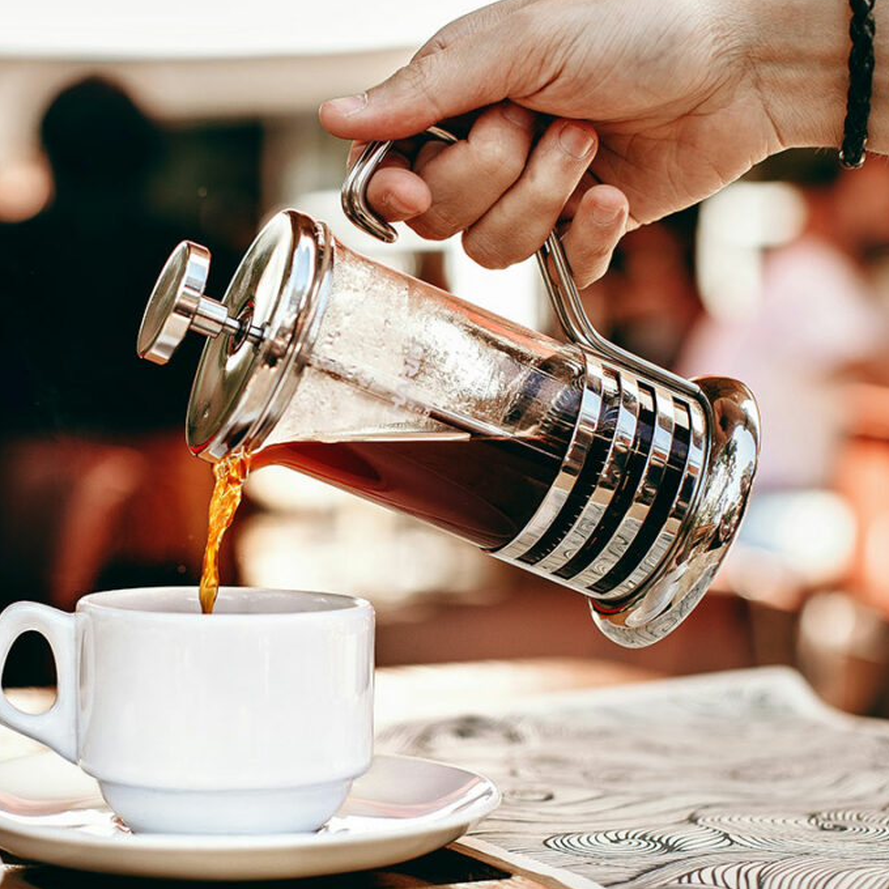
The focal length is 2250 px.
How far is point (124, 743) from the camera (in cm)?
59.3
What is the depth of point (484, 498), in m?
0.63
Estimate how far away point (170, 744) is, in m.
0.59
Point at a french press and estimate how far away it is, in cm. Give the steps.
Location: (464, 416)
Edges: (158, 280), (736, 531)
Apparent span = √((736 − 158)² + (531 − 280)²) = 630 px
Physical span ≈ 17.6 cm
Distance from the camera = focal length × physical span ÷ apparent span = 2250 × 17.6 ÷ 630 = 62.9 cm
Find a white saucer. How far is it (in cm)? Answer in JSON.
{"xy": [102, 843], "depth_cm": 57.2}
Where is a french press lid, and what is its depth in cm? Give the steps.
Location: (242, 330)
Edges: (192, 447), (292, 209)
Apparent span = √((292 − 192)² + (447 − 209)²) = 258 px
Physical span ≈ 6.9 cm
Distance from the camera = focal length × physical span ÷ apparent span = 2250 × 6.9 ÷ 258 = 60.2 cm
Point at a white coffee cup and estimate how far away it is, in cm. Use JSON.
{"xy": [204, 702], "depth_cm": 58.4}
